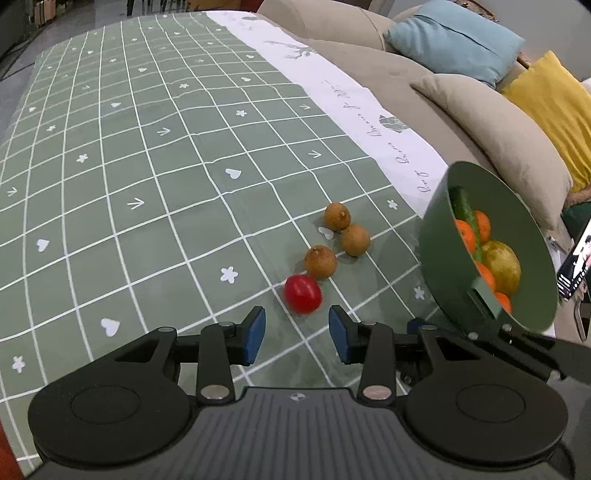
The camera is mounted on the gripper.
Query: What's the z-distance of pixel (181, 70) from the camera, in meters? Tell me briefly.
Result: Pixel (181, 70) lies at roughly 0.338 m from the camera.
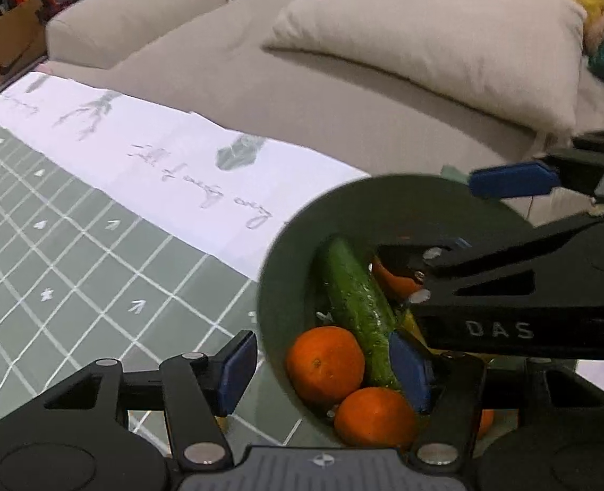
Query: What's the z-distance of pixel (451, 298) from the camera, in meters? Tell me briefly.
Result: Pixel (451, 298) lies at roughly 0.111 m from the camera.
